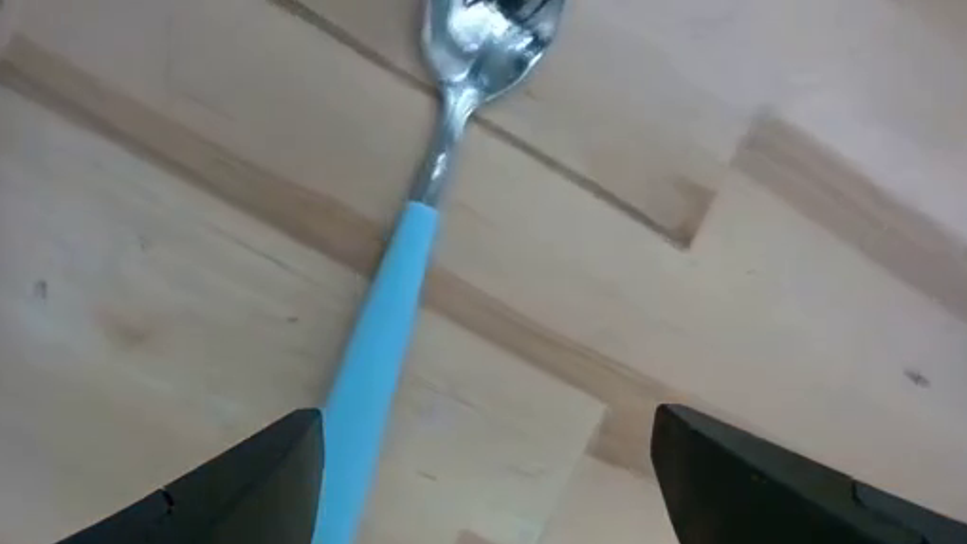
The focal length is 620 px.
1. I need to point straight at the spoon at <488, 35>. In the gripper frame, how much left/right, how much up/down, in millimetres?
left by 1 mm, up by 70 mm
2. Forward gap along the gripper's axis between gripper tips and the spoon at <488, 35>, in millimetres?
about 54 mm
